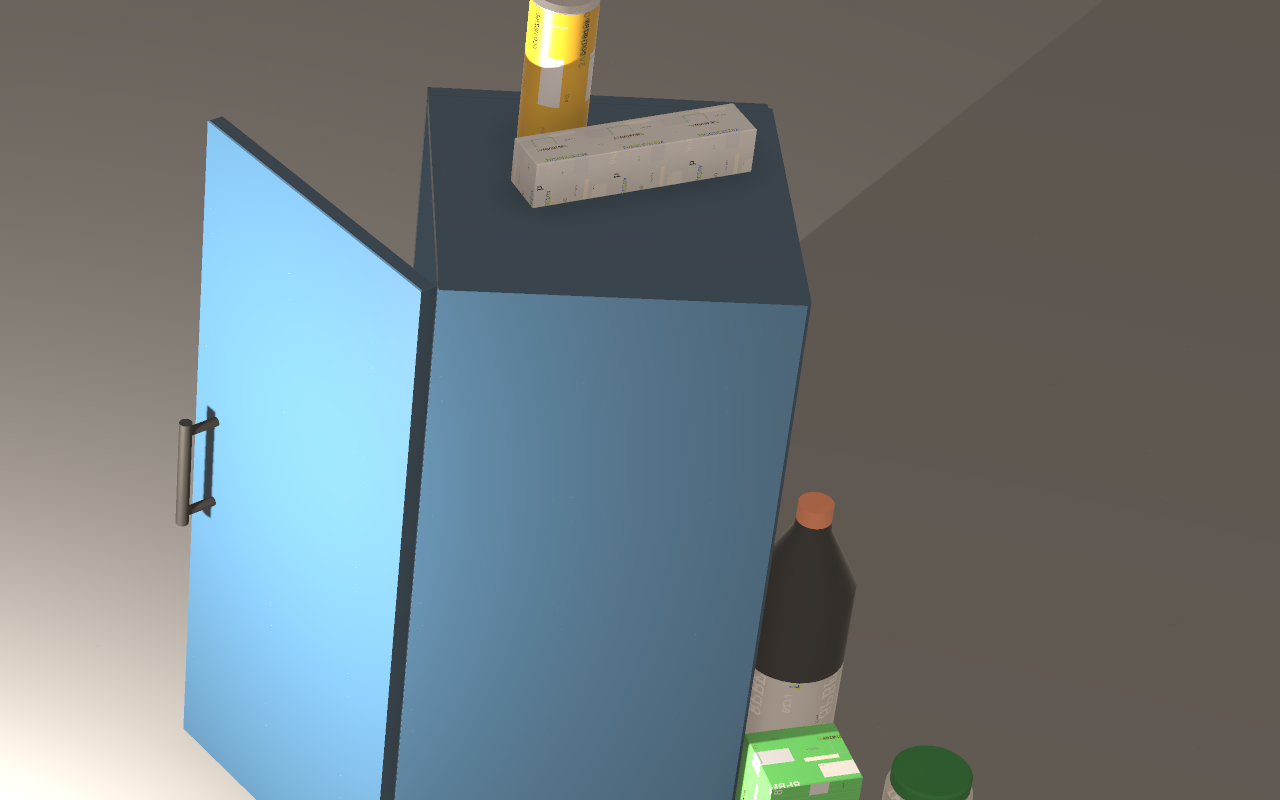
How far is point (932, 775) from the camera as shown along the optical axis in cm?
309.1

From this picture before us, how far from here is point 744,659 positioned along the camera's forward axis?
9.550 feet

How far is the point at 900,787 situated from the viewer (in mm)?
3080

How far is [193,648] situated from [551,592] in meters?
0.42

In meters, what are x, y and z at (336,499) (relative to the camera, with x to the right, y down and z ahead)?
(-0.236, 0.077, 2.872)

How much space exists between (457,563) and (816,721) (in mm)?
437

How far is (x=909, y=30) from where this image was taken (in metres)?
4.35

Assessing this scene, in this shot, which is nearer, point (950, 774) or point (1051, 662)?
point (950, 774)

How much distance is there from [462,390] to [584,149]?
0.688 ft

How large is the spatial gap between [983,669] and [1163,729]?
172mm

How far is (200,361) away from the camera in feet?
9.76

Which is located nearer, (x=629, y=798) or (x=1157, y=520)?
(x=629, y=798)

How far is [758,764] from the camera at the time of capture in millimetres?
2948

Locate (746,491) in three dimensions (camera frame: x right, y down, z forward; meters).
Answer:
(0.081, 0.070, 2.814)

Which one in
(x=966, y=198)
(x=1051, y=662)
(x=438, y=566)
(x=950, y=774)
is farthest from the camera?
(x=966, y=198)

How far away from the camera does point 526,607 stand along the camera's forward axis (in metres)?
2.86

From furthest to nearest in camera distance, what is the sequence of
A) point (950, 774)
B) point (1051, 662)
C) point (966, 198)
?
point (966, 198), point (1051, 662), point (950, 774)

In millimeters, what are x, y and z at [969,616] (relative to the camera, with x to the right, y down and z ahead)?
(307, 202, 3445)

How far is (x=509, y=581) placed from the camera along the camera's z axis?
2848mm

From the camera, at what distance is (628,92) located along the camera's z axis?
4.17 meters

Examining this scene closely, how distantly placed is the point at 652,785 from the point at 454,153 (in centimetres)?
54.1

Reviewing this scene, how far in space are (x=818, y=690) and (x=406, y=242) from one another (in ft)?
3.12
